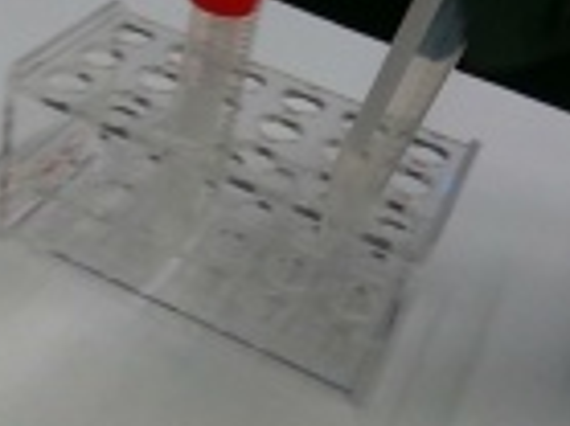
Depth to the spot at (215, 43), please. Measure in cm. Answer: About 27.8 cm.
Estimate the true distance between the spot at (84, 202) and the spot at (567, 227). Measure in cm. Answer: ~24.1 cm
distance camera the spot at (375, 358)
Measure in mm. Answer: Looks like 312 mm.
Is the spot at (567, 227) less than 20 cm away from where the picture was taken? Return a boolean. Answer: false
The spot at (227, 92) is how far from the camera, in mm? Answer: 292 mm.
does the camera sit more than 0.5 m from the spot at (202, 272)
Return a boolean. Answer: false
